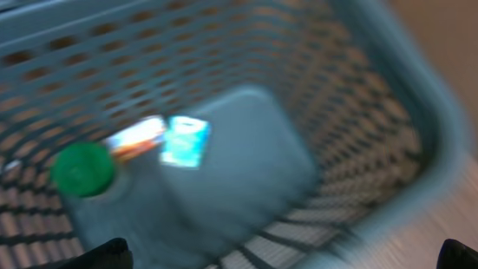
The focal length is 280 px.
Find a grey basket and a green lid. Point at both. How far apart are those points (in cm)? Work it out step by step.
Grey basket: at (109, 62), depth ≈ 29.1 cm
Green lid: at (82, 170), depth ≈ 33.6 cm
Gap in the image plane ≈ 12.9 cm
Depth gap = 33.6 − 29.1 = 4.5 cm
Distance = √(gap in the image plane² + depth gap²) = √(12.9² + 4.5²) = 13.7 cm
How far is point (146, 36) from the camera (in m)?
0.288
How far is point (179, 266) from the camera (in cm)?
40.2
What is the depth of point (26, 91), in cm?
27.0
